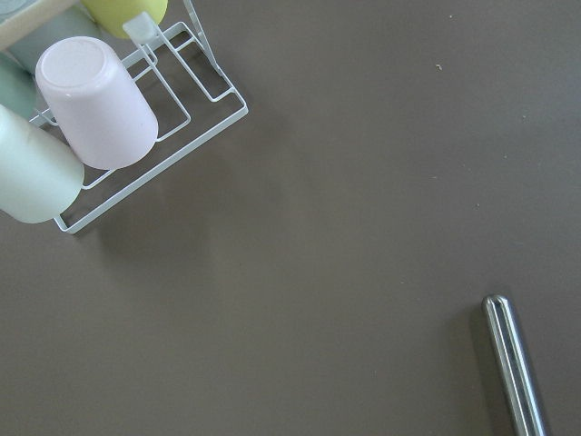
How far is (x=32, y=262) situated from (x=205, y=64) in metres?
0.278

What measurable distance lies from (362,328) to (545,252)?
7.45 inches

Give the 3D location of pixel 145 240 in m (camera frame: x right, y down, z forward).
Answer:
(-0.148, 0.020, 0.430)

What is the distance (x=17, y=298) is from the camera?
42.5 centimetres

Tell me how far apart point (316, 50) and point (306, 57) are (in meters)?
0.014

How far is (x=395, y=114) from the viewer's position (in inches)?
17.44

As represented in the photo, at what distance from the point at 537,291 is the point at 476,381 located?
103mm

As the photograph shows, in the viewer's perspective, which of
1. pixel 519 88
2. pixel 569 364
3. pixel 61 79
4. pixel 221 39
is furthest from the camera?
pixel 221 39

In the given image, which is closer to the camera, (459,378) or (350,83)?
(459,378)

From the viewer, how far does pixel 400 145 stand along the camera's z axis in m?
0.435

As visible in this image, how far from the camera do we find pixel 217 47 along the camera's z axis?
474mm

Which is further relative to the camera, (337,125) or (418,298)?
(337,125)

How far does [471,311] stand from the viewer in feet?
1.298

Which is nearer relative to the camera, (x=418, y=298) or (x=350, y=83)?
(x=418, y=298)

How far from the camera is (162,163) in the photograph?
440mm

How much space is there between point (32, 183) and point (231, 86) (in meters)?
0.221

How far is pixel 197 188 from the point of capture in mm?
439

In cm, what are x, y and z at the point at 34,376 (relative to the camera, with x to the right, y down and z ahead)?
(-24.8, 15.1, 40.7)

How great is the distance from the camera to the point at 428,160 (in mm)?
430

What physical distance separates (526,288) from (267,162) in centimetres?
27.9

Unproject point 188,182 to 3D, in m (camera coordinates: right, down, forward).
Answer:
(-0.107, -0.040, 0.441)

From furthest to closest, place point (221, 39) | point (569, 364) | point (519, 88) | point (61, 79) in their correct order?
1. point (221, 39)
2. point (519, 88)
3. point (569, 364)
4. point (61, 79)

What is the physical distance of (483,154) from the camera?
42.8 centimetres
